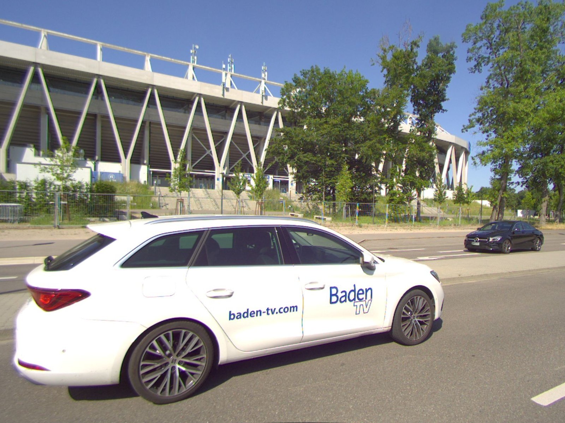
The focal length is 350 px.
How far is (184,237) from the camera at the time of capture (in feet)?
10.2

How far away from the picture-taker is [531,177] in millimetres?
40386

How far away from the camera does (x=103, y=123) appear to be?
2717 inches

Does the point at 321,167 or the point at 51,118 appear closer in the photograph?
the point at 321,167

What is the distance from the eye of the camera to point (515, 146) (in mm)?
34402

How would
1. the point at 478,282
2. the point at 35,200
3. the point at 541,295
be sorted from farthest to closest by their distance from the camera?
1. the point at 35,200
2. the point at 478,282
3. the point at 541,295

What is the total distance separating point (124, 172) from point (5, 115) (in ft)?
76.4

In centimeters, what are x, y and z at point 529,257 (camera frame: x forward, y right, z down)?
(1070, 801, 143)

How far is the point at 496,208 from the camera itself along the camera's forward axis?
3571 cm

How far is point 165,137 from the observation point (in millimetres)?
63235

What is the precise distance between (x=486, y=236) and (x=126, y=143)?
74.2 metres

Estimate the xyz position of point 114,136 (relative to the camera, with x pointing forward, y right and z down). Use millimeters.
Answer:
(59731, -27532, -11823)

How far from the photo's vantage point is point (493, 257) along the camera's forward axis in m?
10.4

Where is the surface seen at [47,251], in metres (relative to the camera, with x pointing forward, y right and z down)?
(2.56, -1.64, 0.27)

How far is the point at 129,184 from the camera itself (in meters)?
55.2

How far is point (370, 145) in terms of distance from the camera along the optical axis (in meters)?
36.3

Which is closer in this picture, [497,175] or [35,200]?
[35,200]

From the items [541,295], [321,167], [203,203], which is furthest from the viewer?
[203,203]

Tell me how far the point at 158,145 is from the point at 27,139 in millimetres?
22490

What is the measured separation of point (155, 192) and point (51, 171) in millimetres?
30432

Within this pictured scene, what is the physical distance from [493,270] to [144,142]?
70092 millimetres

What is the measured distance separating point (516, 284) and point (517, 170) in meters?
42.2

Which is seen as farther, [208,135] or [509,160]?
[208,135]
